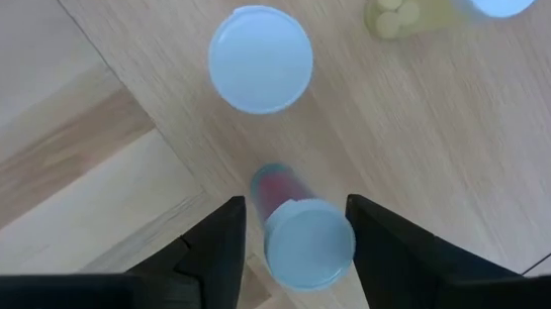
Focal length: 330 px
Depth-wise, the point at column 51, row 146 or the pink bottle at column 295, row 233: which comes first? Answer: The pink bottle at column 295, row 233.
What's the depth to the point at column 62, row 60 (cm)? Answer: 16.5 centimeters.
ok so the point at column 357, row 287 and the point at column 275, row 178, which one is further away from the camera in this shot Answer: The point at column 357, row 287.
